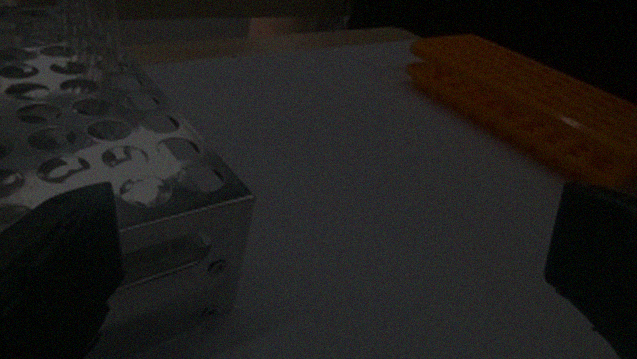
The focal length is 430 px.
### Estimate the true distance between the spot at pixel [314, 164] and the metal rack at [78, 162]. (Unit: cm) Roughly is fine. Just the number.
19

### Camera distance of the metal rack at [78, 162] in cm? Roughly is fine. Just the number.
16

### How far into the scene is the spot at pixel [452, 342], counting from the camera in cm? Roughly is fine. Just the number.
22

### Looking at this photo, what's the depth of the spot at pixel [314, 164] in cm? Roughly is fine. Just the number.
33

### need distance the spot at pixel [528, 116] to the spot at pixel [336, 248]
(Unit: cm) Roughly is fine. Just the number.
26

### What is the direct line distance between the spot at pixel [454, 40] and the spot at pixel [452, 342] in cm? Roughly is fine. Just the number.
40

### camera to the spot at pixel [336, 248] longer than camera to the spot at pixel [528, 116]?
no

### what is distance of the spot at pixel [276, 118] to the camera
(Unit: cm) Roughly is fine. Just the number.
38

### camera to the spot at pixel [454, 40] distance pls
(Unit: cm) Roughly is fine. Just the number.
53

